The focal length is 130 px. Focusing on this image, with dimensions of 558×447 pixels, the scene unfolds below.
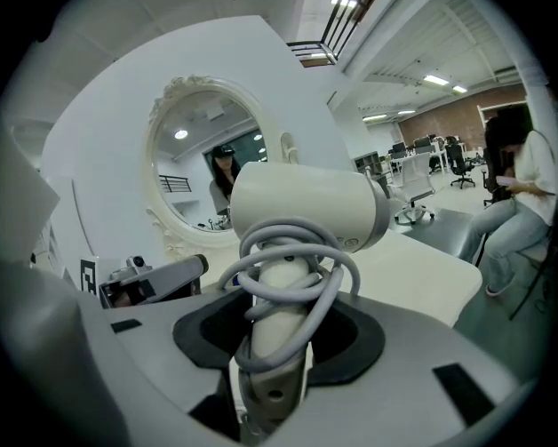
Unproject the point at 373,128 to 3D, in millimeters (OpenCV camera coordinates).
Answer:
(3031, -3034, 3207)

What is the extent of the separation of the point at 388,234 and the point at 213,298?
0.485 meters

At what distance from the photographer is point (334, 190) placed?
0.314 feet

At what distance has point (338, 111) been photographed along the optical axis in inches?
109.26

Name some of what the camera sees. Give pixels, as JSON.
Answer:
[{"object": "grey cord", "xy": [290, 262]}]

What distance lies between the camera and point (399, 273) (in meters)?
0.236

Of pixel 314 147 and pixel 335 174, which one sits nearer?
pixel 335 174

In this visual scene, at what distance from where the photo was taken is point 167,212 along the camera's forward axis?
43.4 centimetres

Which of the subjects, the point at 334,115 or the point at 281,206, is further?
the point at 334,115

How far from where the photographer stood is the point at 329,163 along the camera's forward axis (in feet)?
1.439

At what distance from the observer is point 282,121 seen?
1.243 ft

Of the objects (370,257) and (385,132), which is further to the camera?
(385,132)

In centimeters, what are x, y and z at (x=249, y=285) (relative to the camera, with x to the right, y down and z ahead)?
(-1.9, 4.0, 8.1)

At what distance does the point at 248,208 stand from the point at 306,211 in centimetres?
4.4

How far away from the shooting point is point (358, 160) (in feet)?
10.062

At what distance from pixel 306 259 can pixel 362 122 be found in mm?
4686

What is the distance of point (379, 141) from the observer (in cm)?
330.4

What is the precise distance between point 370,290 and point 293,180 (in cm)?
29.1
